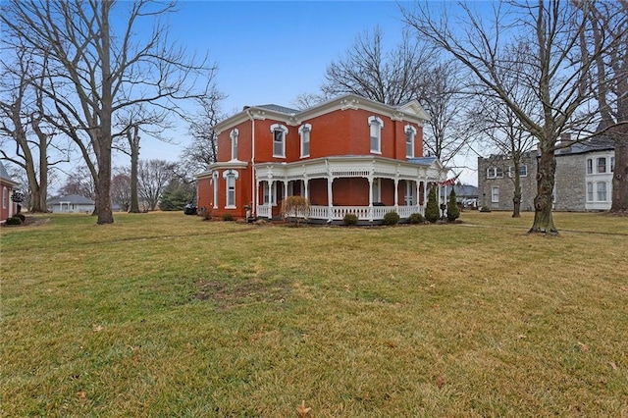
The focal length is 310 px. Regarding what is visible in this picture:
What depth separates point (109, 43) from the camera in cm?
1709

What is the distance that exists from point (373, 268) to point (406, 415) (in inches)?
176

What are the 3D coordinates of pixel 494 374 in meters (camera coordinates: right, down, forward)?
(1.59, 1.46, 2.76)

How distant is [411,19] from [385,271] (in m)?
10.8

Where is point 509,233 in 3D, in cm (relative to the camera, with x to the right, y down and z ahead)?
(820, 101, 1309)

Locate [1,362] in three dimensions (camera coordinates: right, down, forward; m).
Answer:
(-2.90, 1.42, 2.90)

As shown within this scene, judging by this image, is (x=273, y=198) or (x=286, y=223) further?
(x=273, y=198)

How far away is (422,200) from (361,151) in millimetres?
7265

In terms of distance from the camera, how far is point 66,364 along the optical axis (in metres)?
2.87

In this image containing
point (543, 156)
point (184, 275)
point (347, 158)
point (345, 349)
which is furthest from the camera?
point (347, 158)

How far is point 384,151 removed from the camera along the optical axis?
19.6 m

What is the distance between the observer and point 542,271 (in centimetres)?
658

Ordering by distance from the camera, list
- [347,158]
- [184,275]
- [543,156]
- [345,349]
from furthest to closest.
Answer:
1. [347,158]
2. [543,156]
3. [184,275]
4. [345,349]

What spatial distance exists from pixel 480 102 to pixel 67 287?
15.4 metres

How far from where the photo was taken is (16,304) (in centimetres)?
438

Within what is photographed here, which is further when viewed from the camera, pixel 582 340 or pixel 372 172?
pixel 372 172

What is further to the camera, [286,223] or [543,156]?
[286,223]

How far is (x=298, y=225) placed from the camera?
1594 cm

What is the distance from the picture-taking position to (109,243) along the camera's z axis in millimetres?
9867

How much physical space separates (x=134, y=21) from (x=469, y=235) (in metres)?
20.5

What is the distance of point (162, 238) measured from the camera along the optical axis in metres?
11.1

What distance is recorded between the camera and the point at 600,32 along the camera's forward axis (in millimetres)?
10914

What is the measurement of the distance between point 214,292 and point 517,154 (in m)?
24.8
